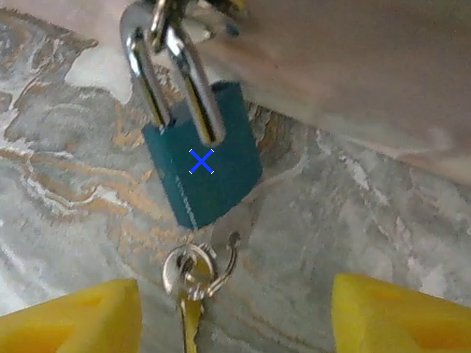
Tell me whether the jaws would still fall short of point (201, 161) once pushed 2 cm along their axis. no
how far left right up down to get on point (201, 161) Shift 0.7 cm to the left and 3.0 cm up.
